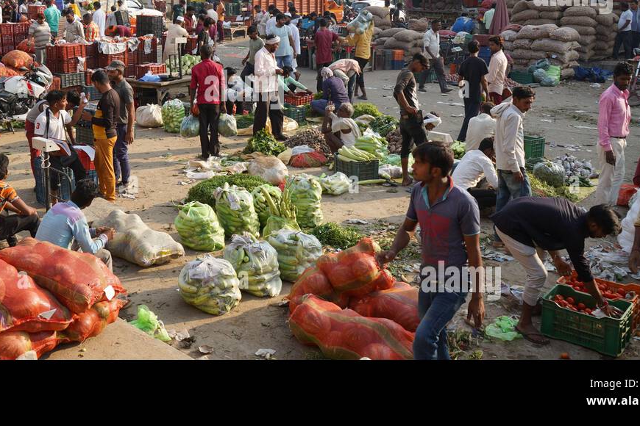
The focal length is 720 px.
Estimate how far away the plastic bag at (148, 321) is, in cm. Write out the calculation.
Edges: (132, 318), (171, 340)
True size ≈ 33.7 cm
Apparent size = √((171 − 132)² + (340 − 318)²) = 45 px
Distance = focal length × true size ÷ apparent size = 720 × 33.7 ÷ 45 = 539.2 cm
